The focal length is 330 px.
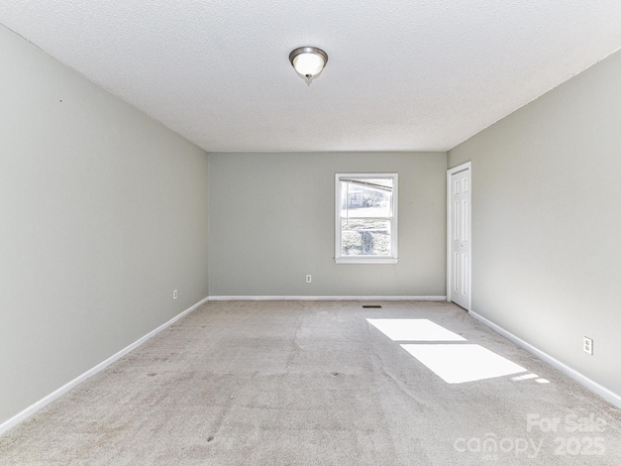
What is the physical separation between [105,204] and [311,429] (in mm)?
2520

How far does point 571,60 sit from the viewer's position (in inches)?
94.7

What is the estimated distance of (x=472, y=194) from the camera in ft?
14.8

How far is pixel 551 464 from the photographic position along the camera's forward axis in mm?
1731

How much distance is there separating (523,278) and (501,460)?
7.10 ft

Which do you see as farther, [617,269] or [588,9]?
[617,269]

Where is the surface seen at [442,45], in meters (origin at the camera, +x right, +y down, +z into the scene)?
(0.88, -1.25, 2.20)

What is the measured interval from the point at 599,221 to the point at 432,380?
1.73m

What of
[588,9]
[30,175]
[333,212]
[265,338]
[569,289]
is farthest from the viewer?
[333,212]

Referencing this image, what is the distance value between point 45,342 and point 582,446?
3448 mm

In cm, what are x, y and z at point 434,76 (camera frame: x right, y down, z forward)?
(101, -127, 269)

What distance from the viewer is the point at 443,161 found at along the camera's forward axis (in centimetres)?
544

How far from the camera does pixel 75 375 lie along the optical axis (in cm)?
258

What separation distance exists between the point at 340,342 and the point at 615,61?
3.22 m

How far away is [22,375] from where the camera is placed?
2130mm

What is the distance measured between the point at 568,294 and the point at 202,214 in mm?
4741

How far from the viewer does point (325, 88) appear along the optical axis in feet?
9.54

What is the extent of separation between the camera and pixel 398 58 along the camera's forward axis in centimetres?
239

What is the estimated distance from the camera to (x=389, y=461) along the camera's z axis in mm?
1749

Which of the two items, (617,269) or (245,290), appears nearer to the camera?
(617,269)

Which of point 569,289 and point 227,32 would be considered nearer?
point 227,32

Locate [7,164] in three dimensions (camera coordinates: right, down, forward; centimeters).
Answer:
(-187, -42, 205)

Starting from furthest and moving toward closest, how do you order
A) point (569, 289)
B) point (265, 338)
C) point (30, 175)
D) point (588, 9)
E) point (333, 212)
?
1. point (333, 212)
2. point (265, 338)
3. point (569, 289)
4. point (30, 175)
5. point (588, 9)
